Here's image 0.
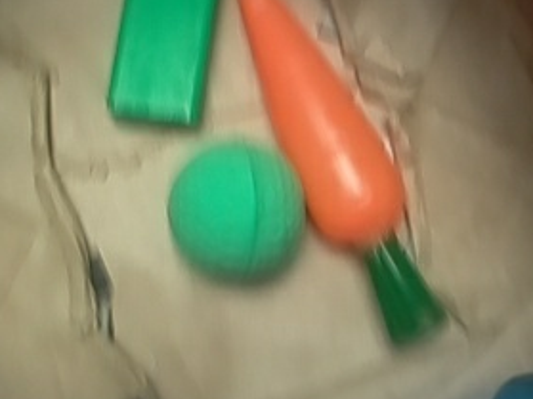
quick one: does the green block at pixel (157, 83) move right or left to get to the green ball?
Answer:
right
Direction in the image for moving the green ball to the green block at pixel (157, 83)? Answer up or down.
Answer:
up
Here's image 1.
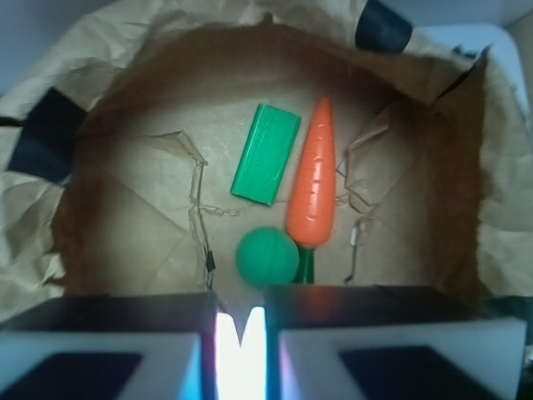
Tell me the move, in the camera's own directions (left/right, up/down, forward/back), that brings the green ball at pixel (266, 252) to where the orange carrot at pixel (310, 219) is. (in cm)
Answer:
right by 3, up by 2, forward by 1
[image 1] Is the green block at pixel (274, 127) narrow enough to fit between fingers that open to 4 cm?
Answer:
Yes.
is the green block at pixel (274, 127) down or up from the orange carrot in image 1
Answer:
up
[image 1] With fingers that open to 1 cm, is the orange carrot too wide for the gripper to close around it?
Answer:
Yes.
